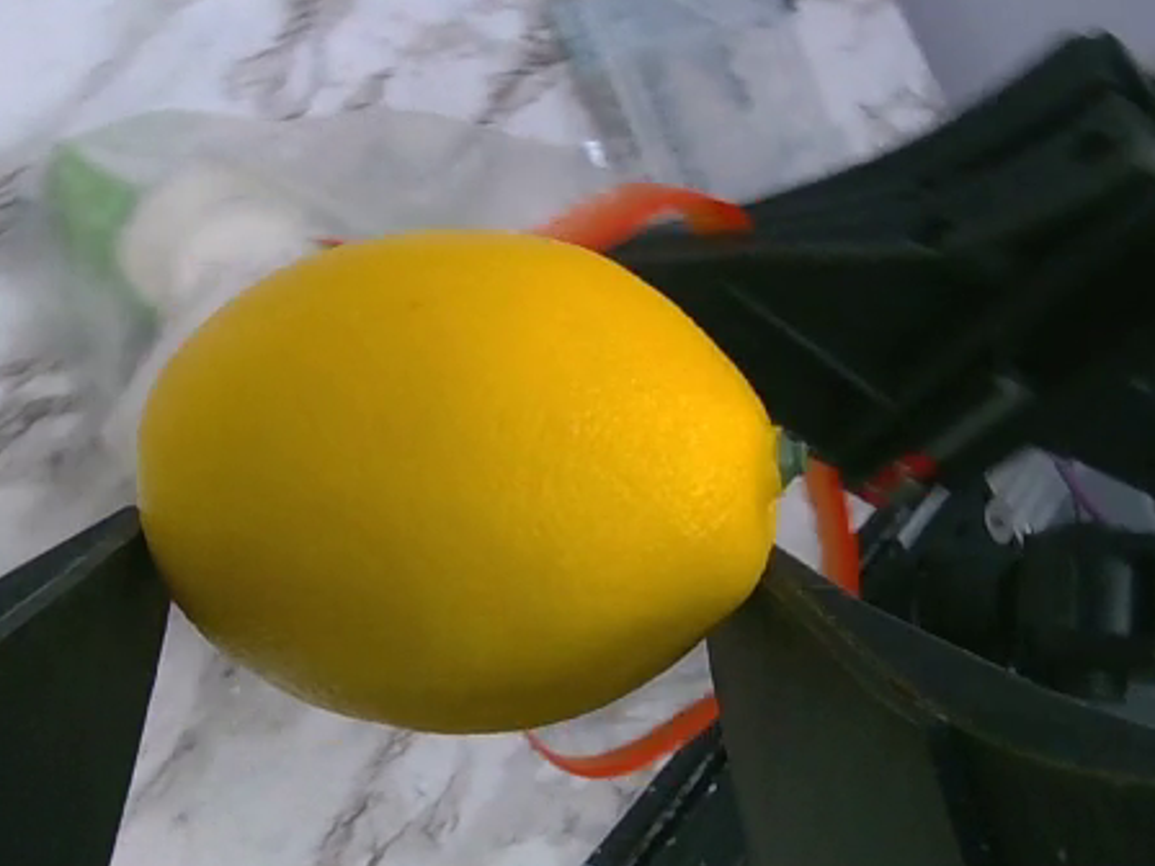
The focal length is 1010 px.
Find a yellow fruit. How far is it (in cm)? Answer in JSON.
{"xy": [457, 480], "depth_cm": 10.8}
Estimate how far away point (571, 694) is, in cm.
11.7
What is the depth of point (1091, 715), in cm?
7.9
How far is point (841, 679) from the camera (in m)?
0.092
